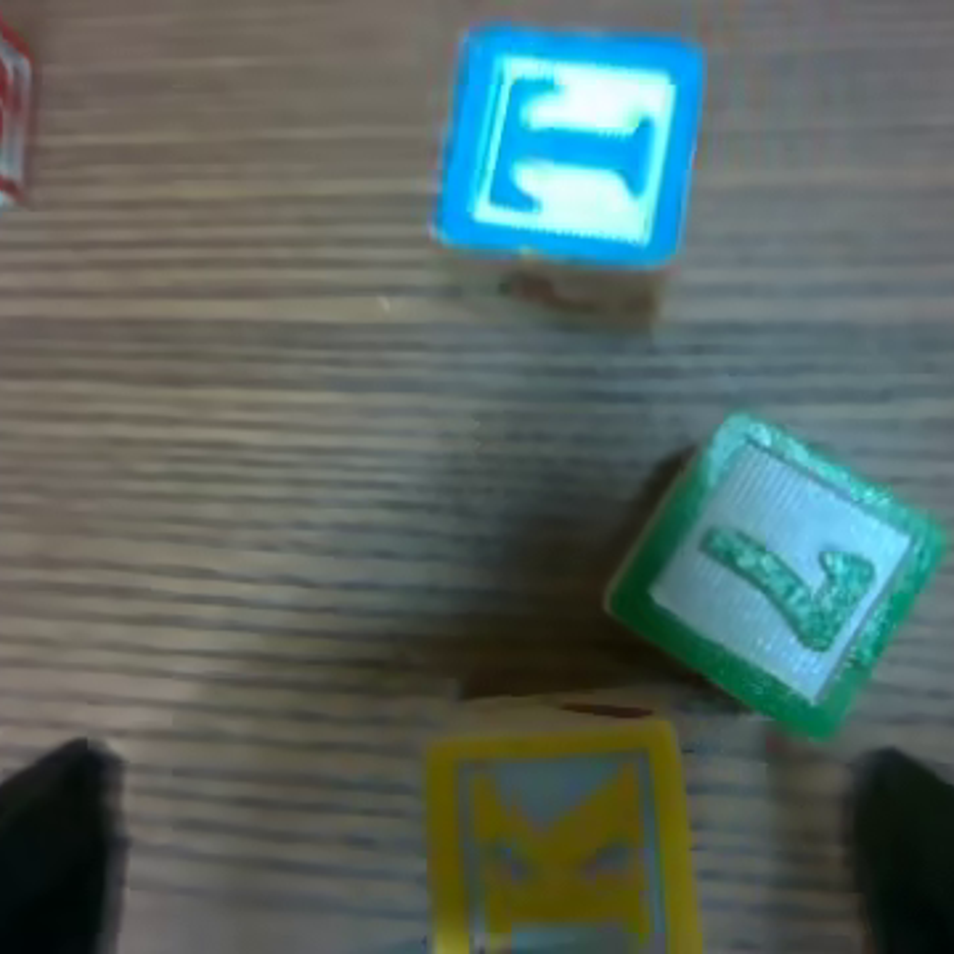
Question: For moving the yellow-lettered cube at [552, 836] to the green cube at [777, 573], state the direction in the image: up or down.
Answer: up

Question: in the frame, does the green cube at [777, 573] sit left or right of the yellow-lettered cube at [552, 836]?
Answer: right

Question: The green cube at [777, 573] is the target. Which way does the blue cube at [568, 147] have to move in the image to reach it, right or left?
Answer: right

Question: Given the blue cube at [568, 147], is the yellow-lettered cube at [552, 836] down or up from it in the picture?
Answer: down

